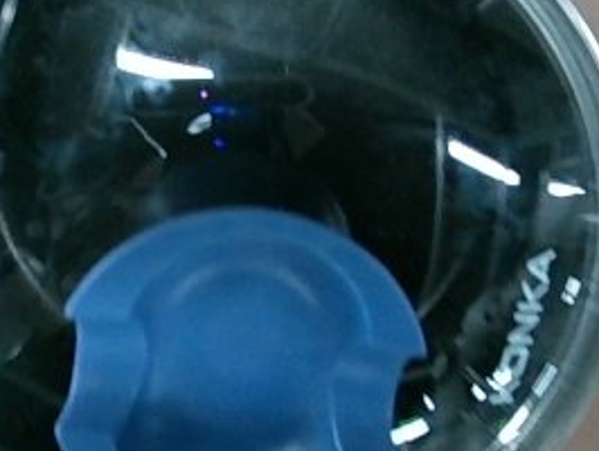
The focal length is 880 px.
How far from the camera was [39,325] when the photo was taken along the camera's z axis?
7.23 inches

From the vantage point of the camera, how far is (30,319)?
184mm

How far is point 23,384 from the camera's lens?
7.53 inches

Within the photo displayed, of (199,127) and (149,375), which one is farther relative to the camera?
(199,127)

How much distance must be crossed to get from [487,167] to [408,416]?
0.057m

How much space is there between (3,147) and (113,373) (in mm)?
59

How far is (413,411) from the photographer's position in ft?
0.633

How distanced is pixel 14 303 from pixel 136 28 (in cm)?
6.4

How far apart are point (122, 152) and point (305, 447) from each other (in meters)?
0.067

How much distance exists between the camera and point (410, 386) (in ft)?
0.625

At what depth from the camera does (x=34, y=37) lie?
0.167 meters

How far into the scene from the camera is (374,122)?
0.581 feet

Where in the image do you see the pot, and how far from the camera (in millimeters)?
[221, 215], 141 millimeters

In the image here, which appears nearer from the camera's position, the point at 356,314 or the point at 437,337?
the point at 356,314

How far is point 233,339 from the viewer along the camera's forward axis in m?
0.143

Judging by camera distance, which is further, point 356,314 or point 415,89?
point 415,89

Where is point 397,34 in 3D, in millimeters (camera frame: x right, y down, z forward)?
(20, -38, 175)

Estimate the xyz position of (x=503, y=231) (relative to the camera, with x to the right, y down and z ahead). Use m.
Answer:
(0.043, 0.001, 0.188)
